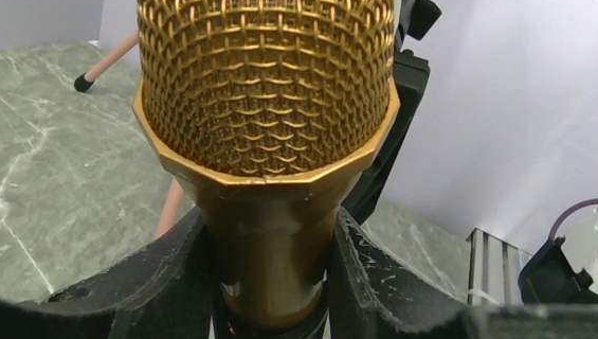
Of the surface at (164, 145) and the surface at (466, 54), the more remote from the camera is the surface at (466, 54).
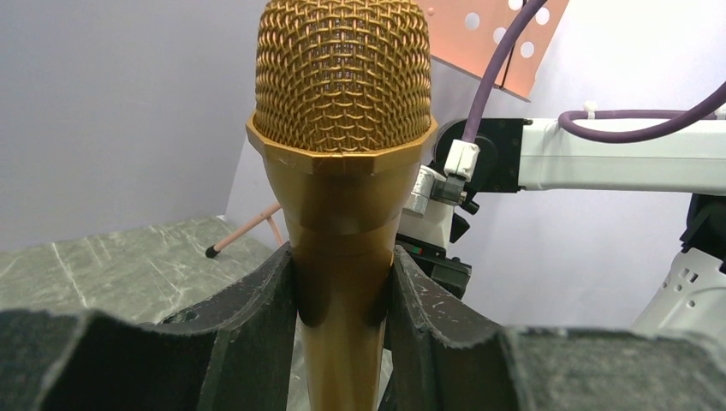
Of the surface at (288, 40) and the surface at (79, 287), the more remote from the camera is the surface at (79, 287).
